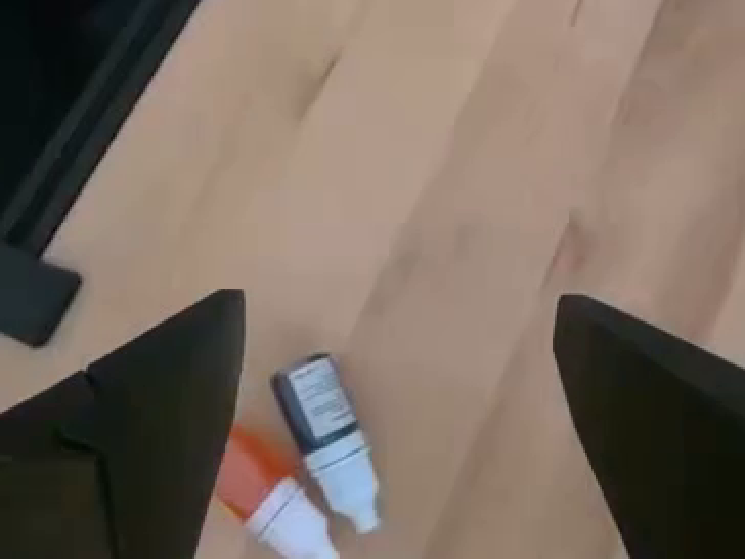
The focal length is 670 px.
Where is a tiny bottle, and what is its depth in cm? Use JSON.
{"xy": [308, 392], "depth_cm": 18.5}
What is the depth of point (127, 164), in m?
0.227
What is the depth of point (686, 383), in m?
0.072
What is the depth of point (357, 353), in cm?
20.3
